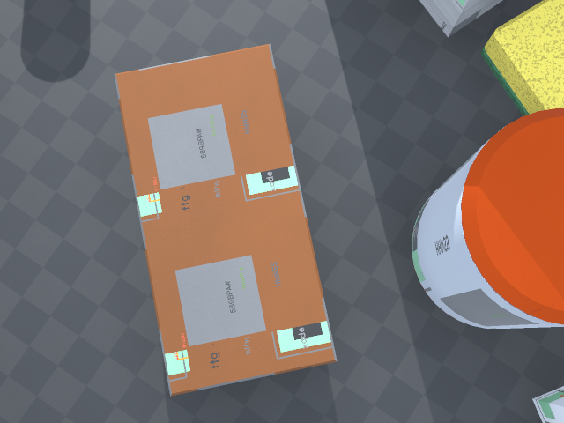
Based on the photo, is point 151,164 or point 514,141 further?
point 151,164

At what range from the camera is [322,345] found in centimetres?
27.4

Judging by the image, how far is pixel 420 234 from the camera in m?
0.331

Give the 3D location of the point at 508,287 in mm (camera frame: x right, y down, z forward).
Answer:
(74, 25, 247)

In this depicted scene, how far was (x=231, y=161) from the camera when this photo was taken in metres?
0.285

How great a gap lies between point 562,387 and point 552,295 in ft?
0.394

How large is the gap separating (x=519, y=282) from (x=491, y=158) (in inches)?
1.66

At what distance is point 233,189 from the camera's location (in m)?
0.283

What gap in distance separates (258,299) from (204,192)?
44mm

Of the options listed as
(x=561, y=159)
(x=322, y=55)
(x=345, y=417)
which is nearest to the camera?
(x=561, y=159)

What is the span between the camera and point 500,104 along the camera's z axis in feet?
1.215

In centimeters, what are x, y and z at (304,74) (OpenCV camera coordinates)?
(1.1, -6.7, 37.3)

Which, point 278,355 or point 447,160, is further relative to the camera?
point 447,160

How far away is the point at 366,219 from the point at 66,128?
0.498ft

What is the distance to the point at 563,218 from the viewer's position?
0.820 feet

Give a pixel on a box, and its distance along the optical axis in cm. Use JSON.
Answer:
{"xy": [223, 220], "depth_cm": 28.1}

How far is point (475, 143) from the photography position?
1.205 ft

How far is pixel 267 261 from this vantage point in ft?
0.914
